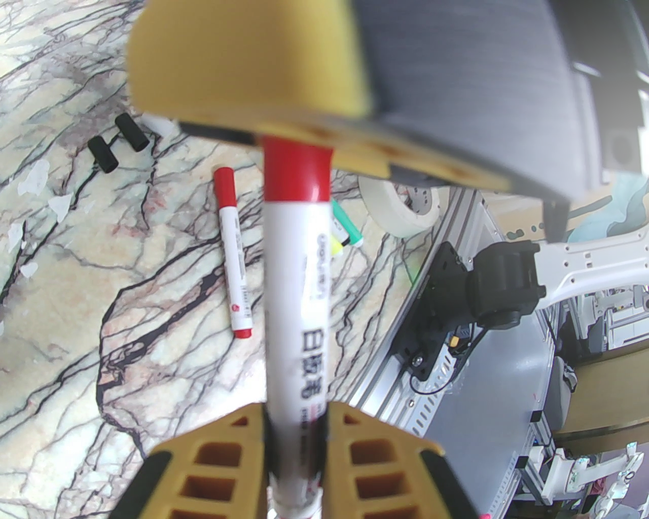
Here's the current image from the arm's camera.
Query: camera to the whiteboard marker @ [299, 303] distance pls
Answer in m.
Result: 0.071
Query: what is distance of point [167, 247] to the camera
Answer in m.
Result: 0.252
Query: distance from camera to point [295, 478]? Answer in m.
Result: 0.076
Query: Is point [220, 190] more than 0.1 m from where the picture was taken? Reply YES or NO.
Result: YES.
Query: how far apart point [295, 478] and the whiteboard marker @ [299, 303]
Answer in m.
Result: 0.051
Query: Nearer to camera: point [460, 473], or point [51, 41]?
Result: point [51, 41]
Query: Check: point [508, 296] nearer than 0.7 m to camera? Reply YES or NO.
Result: YES.
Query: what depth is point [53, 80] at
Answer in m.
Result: 0.223
